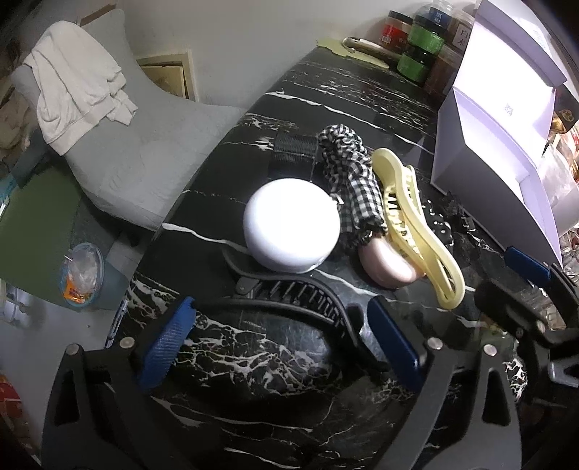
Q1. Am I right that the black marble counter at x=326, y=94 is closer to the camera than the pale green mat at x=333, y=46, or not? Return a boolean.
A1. True

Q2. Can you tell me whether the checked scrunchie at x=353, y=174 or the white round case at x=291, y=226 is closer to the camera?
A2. white round case

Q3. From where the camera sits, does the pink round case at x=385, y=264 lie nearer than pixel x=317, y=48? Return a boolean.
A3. True

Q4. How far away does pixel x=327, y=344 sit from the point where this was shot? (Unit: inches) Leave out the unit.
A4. 4.4

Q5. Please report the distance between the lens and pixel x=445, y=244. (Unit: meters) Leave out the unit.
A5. 0.125

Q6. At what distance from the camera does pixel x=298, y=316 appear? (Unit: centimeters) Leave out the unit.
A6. 11.8

